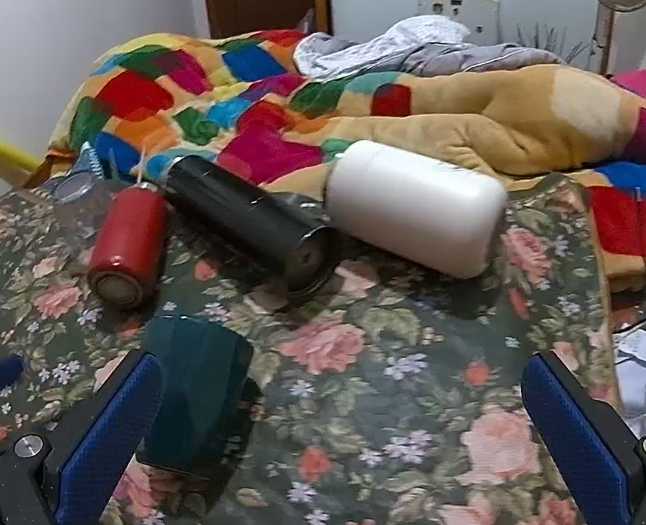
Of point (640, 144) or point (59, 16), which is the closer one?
point (640, 144)

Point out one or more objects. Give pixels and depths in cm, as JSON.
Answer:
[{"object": "white flask", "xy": [414, 208], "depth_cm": 30.5}, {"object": "red flask", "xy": [127, 250], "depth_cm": 32.5}, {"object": "black flask", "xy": [251, 222], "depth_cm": 32.6}]

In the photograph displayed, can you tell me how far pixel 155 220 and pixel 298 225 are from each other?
0.474ft

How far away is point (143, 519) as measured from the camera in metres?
0.218

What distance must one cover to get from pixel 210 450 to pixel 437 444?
0.139 m

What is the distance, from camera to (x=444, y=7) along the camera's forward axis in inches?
59.56

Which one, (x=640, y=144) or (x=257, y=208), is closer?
(x=257, y=208)

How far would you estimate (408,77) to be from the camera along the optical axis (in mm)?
758

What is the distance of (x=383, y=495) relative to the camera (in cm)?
22.4

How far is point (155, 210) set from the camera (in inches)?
14.65

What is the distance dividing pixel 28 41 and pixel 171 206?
1.491 meters

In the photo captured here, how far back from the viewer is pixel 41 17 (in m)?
1.245

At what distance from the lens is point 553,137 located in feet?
1.880

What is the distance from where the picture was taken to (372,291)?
338 mm

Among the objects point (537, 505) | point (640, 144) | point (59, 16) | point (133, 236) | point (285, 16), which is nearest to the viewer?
point (537, 505)

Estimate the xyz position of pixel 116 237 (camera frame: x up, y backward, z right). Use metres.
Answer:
(0.019, -0.331, -0.175)

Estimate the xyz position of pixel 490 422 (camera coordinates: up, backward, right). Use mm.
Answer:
(-105, -248, 106)

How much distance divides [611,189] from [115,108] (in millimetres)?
885
